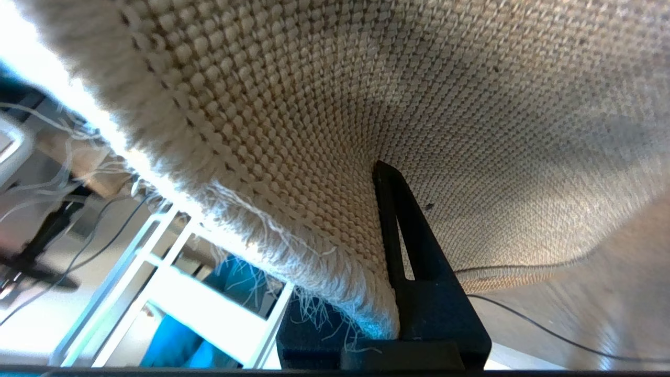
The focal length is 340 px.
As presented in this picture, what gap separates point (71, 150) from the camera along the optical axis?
108.0 cm

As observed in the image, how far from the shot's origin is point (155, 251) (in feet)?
3.495

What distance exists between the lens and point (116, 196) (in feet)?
4.382

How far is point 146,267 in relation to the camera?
3.452 ft
